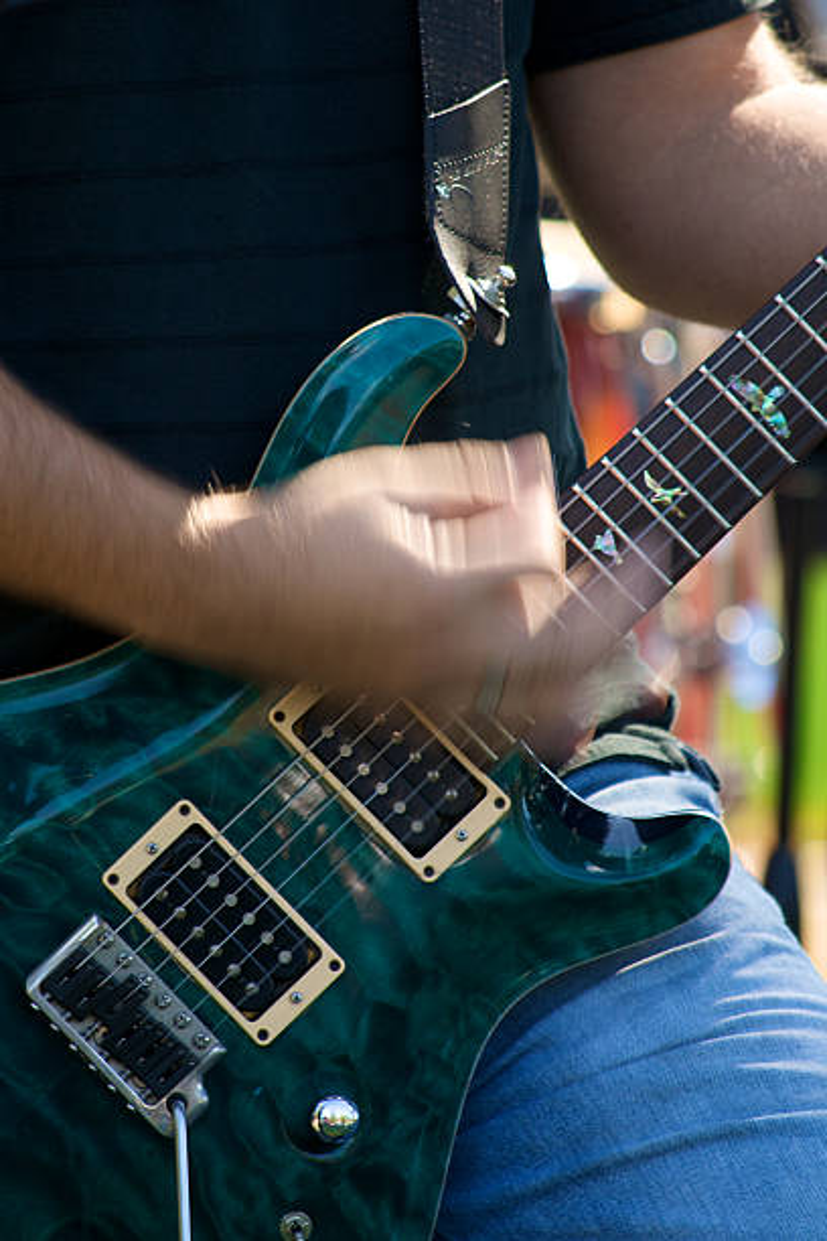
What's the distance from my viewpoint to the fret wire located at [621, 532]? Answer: About 835 millimetres.
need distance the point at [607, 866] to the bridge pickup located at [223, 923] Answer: About 149 millimetres.
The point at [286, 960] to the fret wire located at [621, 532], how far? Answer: About 213 millimetres.
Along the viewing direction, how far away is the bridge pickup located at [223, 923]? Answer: About 792 millimetres.
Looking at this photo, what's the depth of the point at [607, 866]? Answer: About 811 millimetres.
